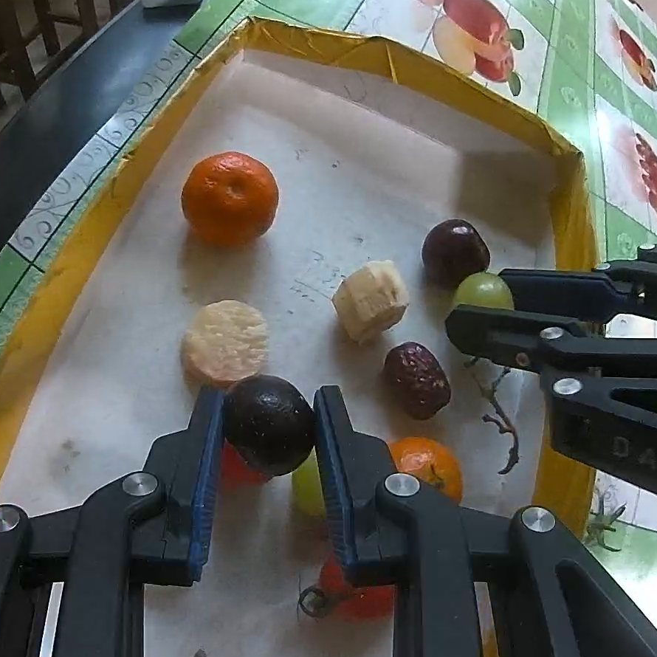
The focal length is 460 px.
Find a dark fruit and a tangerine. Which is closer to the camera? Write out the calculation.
Dark fruit: at (266, 411), depth ~ 11.3 cm
Tangerine: at (229, 191), depth ~ 15.9 cm
Compare the depths: 11.3 < 15.9
Closer to the camera: dark fruit
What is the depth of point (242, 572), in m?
0.14
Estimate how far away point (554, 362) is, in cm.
10.8
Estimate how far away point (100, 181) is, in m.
0.19
